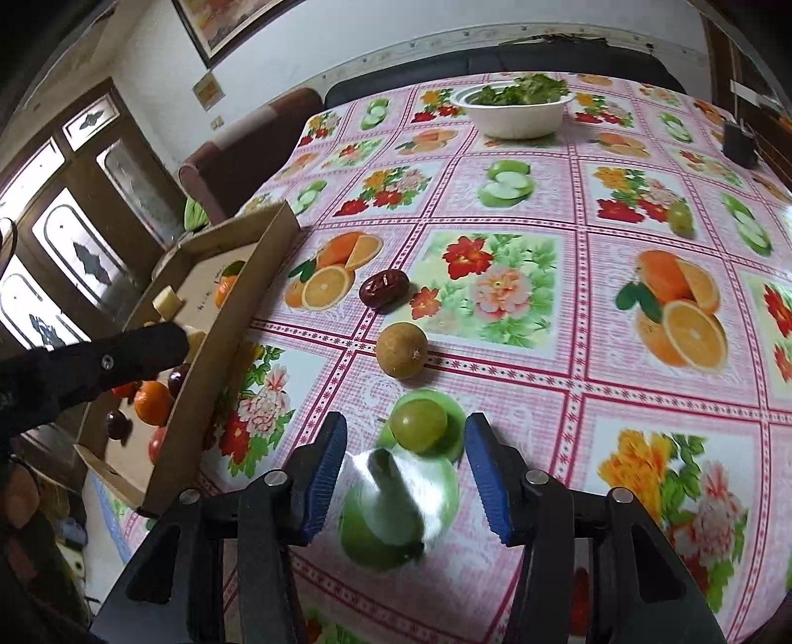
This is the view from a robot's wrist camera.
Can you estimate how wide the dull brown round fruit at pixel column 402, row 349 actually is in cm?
approximately 2.6 cm
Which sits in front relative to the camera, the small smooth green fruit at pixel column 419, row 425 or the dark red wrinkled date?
the small smooth green fruit
